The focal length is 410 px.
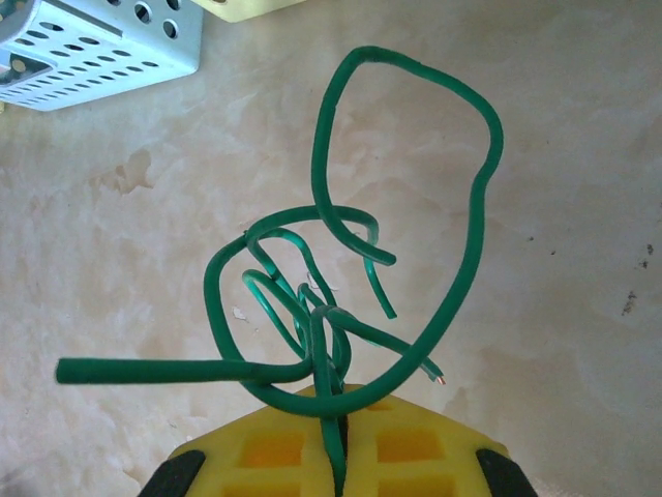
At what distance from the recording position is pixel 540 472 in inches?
5.19

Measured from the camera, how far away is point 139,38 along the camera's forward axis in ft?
0.63

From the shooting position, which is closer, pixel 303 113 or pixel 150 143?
pixel 303 113

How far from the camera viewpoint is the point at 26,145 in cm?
35.5

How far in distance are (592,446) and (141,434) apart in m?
0.24

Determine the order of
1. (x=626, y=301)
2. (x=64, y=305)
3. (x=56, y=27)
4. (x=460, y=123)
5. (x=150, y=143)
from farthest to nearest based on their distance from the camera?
(x=64, y=305)
(x=150, y=143)
(x=56, y=27)
(x=460, y=123)
(x=626, y=301)

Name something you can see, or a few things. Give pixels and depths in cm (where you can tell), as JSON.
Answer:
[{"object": "tangled green cable", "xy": [331, 223]}, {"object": "table", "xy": [569, 155], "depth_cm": 13.0}]

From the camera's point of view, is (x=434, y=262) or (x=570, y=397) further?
(x=434, y=262)

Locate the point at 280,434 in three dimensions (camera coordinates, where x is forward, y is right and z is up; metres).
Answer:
(0.071, -0.009, -0.032)

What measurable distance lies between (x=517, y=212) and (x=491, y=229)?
10mm

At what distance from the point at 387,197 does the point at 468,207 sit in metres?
0.03

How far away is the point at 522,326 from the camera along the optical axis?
0.14m

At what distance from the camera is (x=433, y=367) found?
0.15 meters

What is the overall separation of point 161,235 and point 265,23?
13.2cm

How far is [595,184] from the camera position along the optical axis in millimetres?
126

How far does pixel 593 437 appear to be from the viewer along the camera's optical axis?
0.12 meters

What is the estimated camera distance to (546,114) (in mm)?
135

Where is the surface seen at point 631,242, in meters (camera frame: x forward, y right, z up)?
(0.121, 0.090, 0.003)
